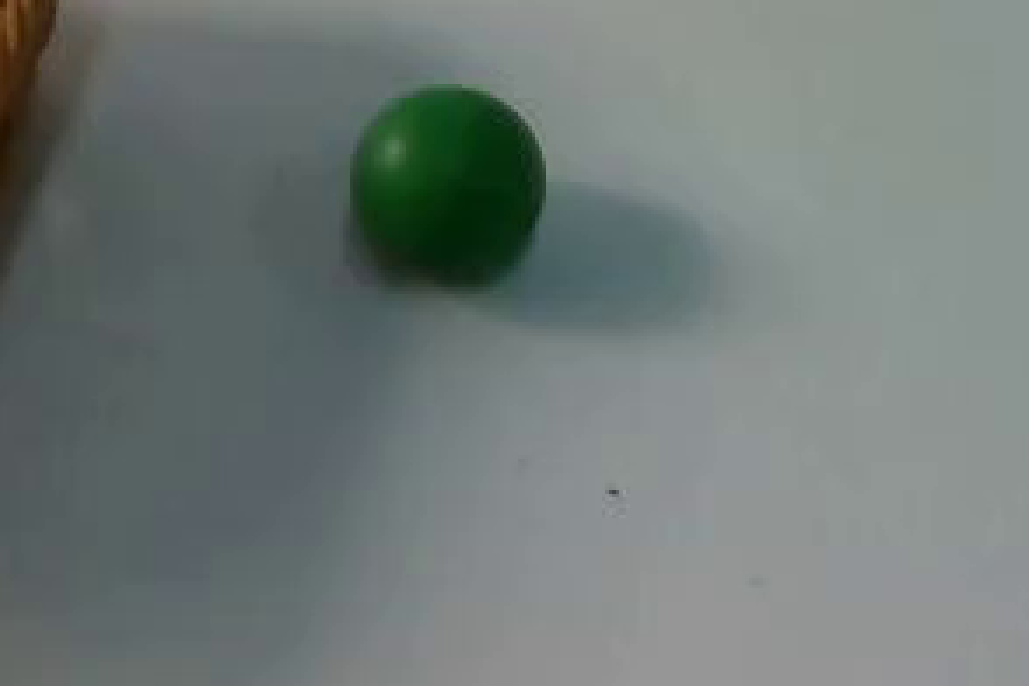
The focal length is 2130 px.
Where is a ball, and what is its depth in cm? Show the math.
Pixel: (453, 180)
Opposite edges: (448, 85), (448, 288)
Apparent size = 288 - 85 = 203 px
Actual size ≈ 4.6 cm
Distance = focal length · actual size / apparent size = 2130 · 4.6 / 203 = 48.3 cm
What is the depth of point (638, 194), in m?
0.507
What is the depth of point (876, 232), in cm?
49.9
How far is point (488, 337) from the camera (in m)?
0.476
